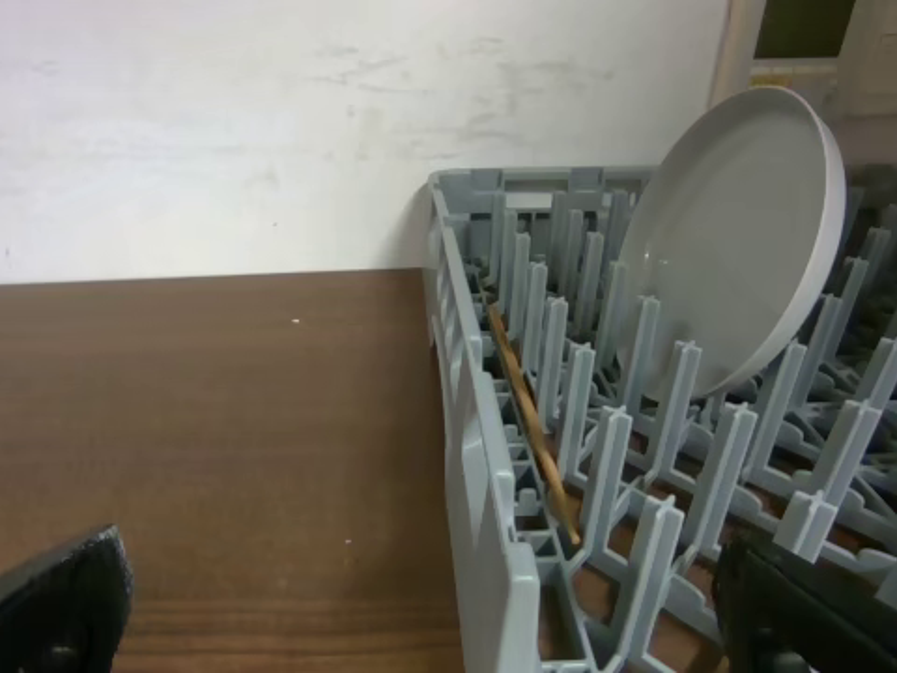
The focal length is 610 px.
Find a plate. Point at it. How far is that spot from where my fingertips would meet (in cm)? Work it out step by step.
Where the fingertips would meet: pixel (411, 557), depth ≈ 9.5 cm
Plate: pixel (740, 214), depth ≈ 35.3 cm
Ahead = object depth − fingertip depth = 35.3 − 9.5 = 25.8 cm
Right of the fingertips ≈ 19.2 cm
Down from the fingertips ≈ -10.5 cm
Straight-line distance = √(ahead² + right² + down²) = √(25.8² + 19.2² + (-10.5)²) = 33.8 cm
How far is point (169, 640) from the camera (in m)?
0.267
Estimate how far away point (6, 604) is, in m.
0.068
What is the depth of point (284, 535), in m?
0.320
